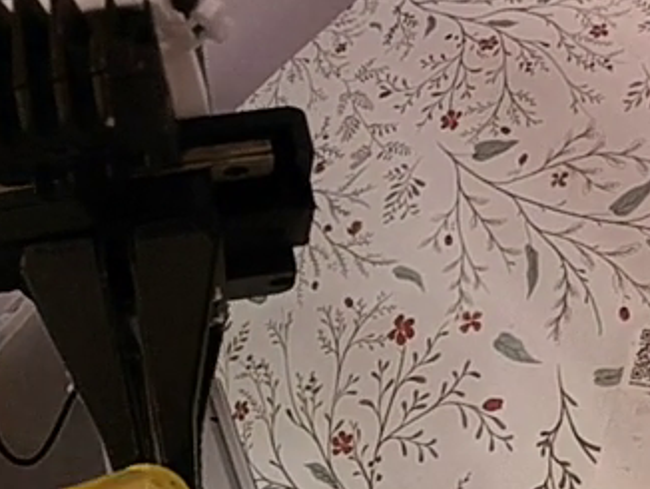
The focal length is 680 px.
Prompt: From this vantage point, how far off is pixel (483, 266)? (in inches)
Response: 15.7 in

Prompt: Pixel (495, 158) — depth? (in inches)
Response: 17.2 in

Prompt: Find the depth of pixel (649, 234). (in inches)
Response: 13.5 in

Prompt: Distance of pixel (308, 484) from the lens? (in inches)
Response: 15.3 in

